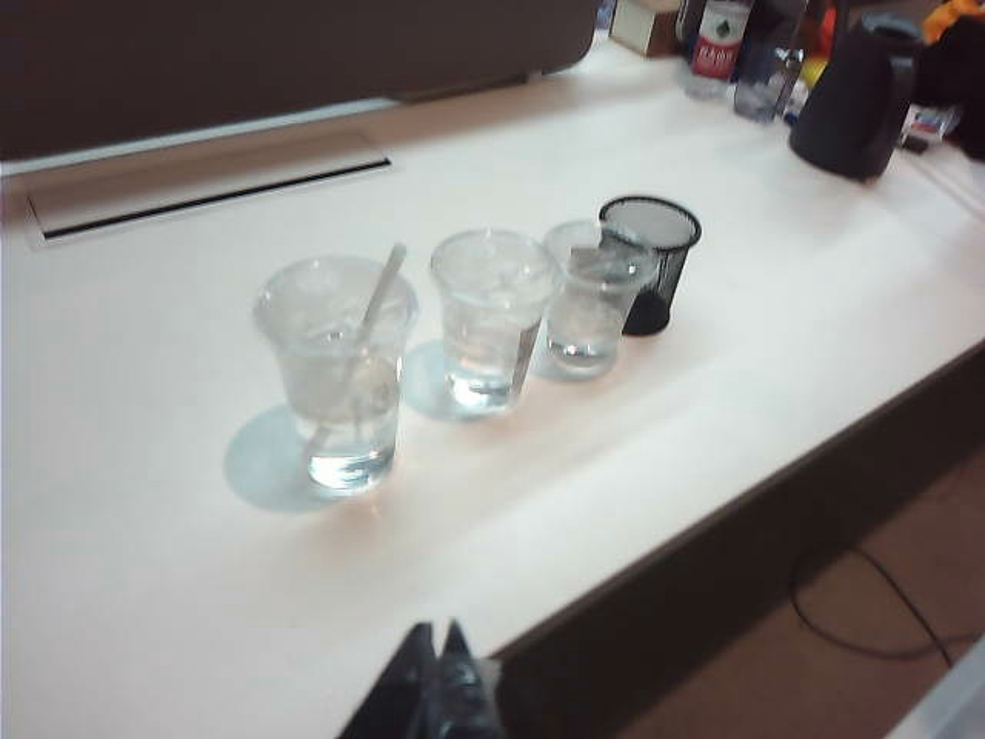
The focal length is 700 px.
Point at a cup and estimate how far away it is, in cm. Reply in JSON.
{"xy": [340, 373], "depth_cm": 41.1}
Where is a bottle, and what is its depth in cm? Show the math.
Pixel: (713, 68)
Edges: (696, 41), (738, 53)
Size in the image = √((738 - 696)² + (53 - 41)²) = 44 px
True size ≈ 6.5 cm
Depth = focal length × true size / size in the image = 700 × 6.5 / 44 = 103.4 cm
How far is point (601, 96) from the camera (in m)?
1.080
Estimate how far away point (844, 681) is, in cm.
118.9
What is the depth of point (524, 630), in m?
0.441
